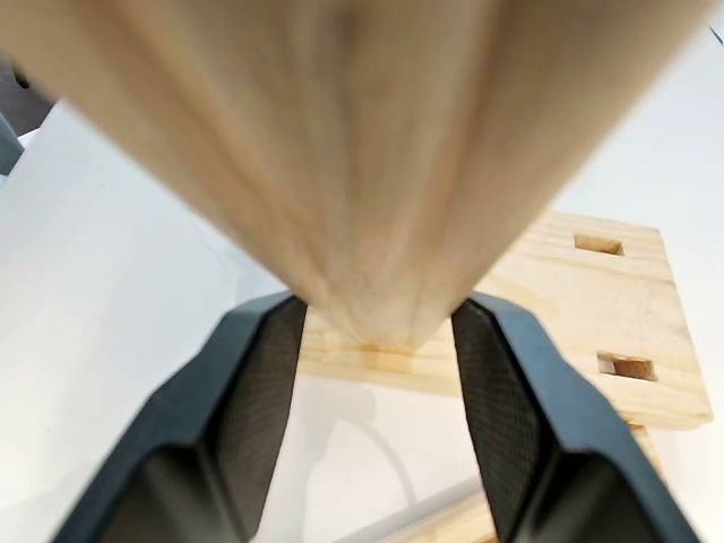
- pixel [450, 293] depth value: 78 mm.
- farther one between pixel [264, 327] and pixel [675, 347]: Pixel [675, 347].
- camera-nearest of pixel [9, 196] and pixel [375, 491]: Pixel [375, 491].
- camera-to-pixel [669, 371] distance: 133 mm.
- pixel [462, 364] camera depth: 86 mm.
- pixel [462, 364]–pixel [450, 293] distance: 20 mm.
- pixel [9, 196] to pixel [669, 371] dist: 369 mm.
